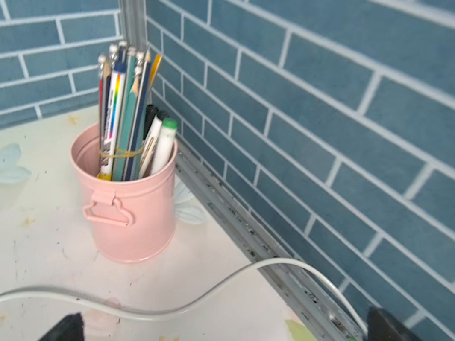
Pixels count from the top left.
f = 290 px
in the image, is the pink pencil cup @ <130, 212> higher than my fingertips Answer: Yes.
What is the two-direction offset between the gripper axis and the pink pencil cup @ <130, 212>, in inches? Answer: You'd move 3.2 inches to the left and 2.7 inches down.
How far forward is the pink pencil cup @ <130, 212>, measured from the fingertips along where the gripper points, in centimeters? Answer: Approximately 15.0 centimeters.
